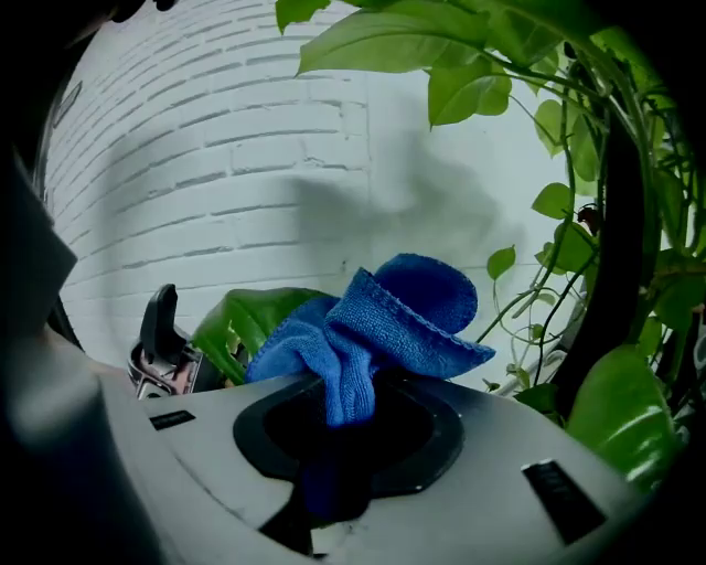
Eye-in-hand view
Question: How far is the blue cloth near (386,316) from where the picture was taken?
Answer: I'd estimate 81 millimeters.

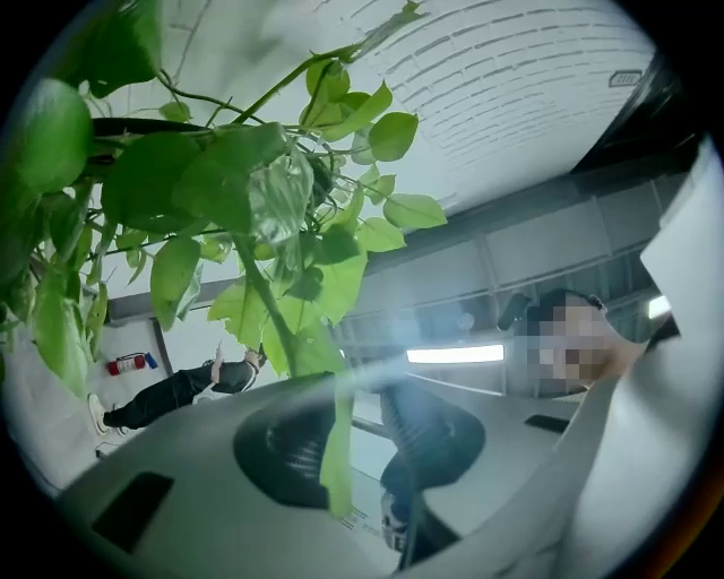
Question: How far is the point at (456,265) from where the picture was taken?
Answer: I'd estimate 1716 millimeters.

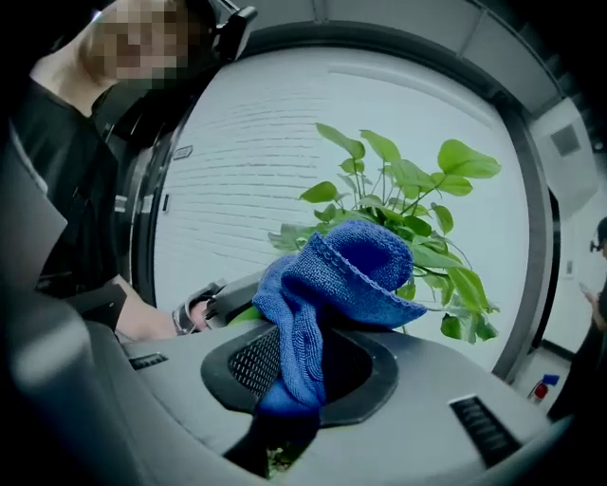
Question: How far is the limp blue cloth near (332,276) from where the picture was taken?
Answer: I'd estimate 79 millimeters.

